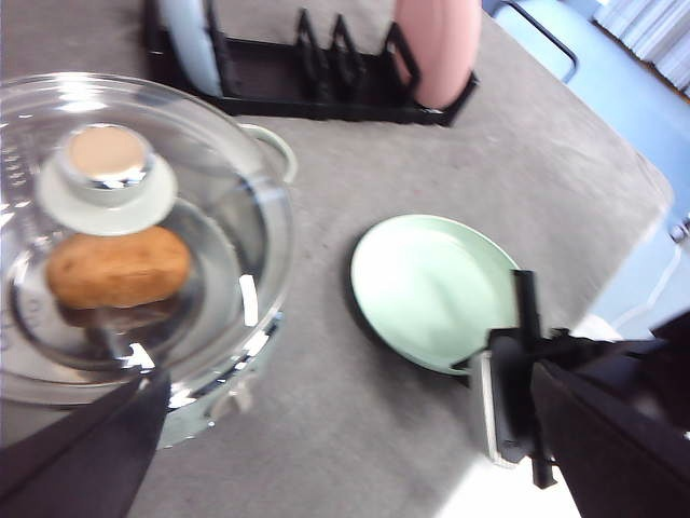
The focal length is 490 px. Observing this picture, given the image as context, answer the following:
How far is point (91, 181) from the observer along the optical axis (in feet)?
0.854

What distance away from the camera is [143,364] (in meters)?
0.379

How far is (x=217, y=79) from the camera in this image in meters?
0.520

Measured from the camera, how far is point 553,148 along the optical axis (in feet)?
2.583

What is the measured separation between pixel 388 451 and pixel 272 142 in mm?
290

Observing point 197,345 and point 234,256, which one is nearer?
point 197,345

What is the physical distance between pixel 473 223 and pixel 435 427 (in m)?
0.276

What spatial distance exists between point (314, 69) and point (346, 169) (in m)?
0.137

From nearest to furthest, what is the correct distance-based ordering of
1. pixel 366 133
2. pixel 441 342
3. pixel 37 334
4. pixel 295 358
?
pixel 37 334, pixel 295 358, pixel 441 342, pixel 366 133

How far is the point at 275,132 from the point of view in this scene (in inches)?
23.41

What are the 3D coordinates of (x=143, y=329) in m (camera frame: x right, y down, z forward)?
(-0.172, 0.057, 0.393)

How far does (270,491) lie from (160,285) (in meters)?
0.183

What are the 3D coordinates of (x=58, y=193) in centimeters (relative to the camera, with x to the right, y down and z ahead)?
(-16.6, -3.6, 27.2)

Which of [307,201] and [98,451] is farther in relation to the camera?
[307,201]

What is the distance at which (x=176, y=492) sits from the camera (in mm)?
366

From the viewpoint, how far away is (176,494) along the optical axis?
0.365 meters

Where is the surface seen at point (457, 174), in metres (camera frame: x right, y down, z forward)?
(0.136, -0.116, 0.672)

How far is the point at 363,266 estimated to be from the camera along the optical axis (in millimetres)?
521

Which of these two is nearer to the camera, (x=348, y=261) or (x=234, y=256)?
(x=234, y=256)

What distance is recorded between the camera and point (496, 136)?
0.752m

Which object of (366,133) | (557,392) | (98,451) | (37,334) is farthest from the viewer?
(366,133)

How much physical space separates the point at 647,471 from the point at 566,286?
0.596 meters

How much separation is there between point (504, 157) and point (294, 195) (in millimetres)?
347
